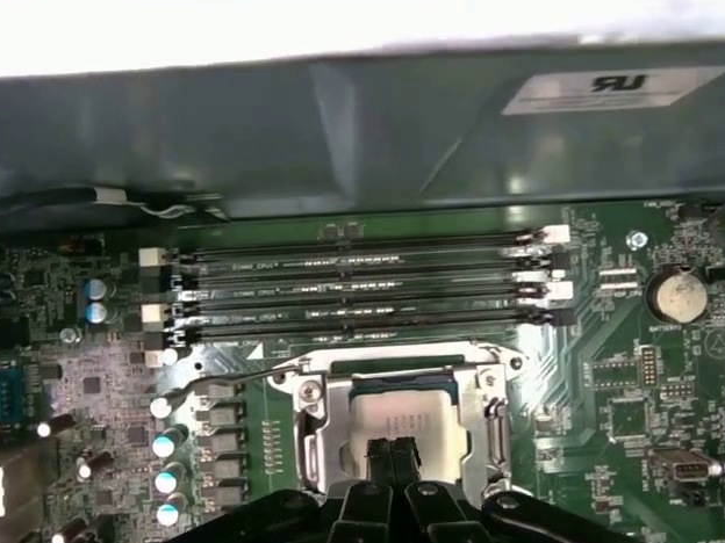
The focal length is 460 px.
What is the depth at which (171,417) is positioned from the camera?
0.601 feet

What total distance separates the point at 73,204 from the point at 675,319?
8.63 inches

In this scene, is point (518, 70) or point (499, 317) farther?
point (499, 317)

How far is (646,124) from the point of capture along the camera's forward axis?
0.315ft

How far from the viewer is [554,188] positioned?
16.0cm

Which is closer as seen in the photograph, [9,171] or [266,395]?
[9,171]

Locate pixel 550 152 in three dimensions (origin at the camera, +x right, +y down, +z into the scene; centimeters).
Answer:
(4.6, -2.9, 11.3)

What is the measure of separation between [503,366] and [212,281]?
0.395 feet

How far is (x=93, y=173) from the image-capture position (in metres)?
0.12

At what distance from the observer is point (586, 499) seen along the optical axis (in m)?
0.19

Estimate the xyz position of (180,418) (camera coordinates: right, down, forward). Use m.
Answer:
(-0.073, 0.059, 0.183)

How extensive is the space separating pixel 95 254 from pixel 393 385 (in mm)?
130

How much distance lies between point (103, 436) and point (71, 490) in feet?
0.09

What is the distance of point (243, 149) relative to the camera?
10.5cm

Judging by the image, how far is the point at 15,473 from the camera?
6.30 inches

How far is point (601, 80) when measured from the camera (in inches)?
2.84

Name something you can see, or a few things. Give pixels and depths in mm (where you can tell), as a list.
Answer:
- cpu [404, 415]: 177 mm
- thin wire lever [237, 378]
- socket [311, 440]: 173 mm
- board [619, 400]: 187 mm

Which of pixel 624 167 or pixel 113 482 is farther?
pixel 113 482
